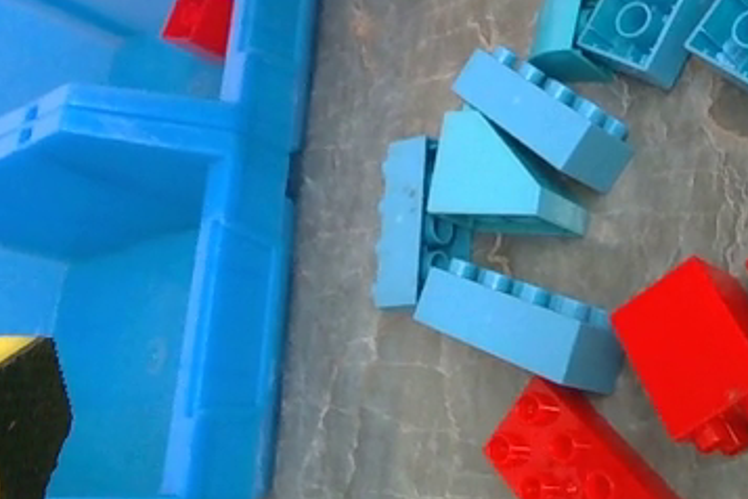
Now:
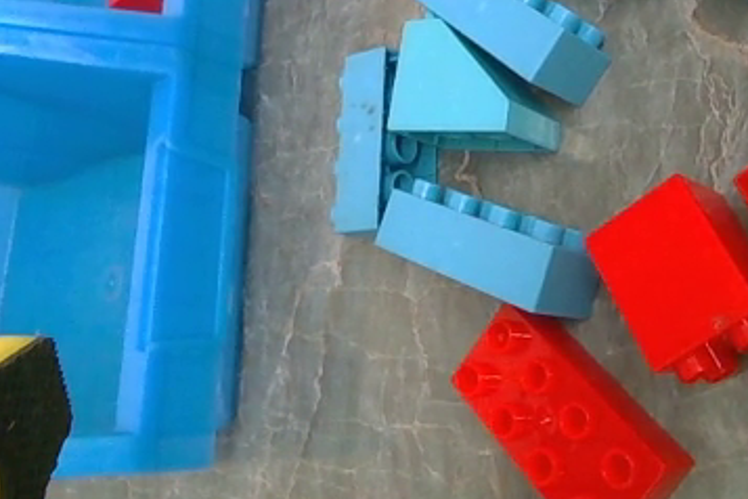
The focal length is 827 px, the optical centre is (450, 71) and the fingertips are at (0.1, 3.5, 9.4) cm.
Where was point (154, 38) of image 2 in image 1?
[212, 123]
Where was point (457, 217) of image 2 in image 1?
[490, 294]
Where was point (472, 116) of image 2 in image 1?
[506, 200]
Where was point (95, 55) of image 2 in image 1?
[159, 137]
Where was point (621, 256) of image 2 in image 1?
[643, 330]
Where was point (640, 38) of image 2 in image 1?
[660, 132]
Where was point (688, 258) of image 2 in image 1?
[704, 334]
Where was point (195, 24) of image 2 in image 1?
[250, 110]
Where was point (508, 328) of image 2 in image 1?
[537, 400]
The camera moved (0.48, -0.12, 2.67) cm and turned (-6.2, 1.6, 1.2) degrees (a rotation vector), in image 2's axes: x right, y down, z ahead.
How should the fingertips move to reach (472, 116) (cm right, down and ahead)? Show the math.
Same point in image 1: (506, 200)
Lens distortion: small
Without the rotation = (506, 200) rotated by (6.2, -1.6, -1.2) degrees = (484, 108)
Shift in x = 484 − 472 = 12 px
Pixels from centre = 484 − 450 = 34 px
Depth = (focal length × move right − pixels from centre × move ahead) / shift = (827 × 0.48 − 34 × 2.67) / 12 = (396.96 − 90.78) / 12 = 306.18 / 12 = 25.5 cm
Right of the camera = (x − centre x) × depth / focal length = (472 − 450) × 25.5 / 827 = 0.7 cm
Down from the camera = (y − centre y) × depth / focal length = (116 − 71) × 25.5 / 827 = 1.4 cm
From the fingertips = (right, down, depth) − fingertips = (0.7, 1.4, 25.5) − (0.1, 3.5, 9.4) = (0.6, -2.1, 16.1) cm
Between the fingers? no
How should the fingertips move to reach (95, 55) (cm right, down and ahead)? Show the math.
Same point in image 1: (159, 137)
Lens distortion: small
Without the rotation = (159, 137) rotated by (6.2, -1.6, -1.2) degrees = (134, 54)
Shift in x = 134 − 95 = 39 px
Pixels from centre = 134 − 450 = -316 px
Depth = (focal length × move right − pixels from centre × move ahead) / shift = (827 × 0.48 − (-316) × 2.67) / 39 = (396.96 − (-843.72)) / 39 = 1240.68 / 39 = 31.8 cm
Right of the camera ≈ -13.8 cm
Down from the camera ≈ -0.6 cm
From the fingertips = (right, down, depth) − fingertips = (-13.8, -0.6, 31.8) − (0.1, 3.5, 9.4) = (-13.9, -4.1, 22.4) cm
Between the fingers? no
